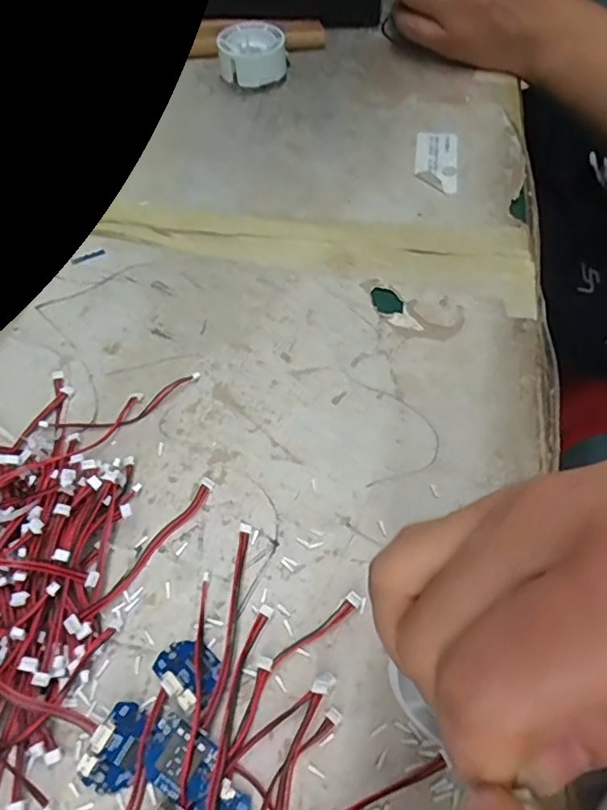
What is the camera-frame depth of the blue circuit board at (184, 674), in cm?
21.9
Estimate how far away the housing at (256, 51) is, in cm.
45.5
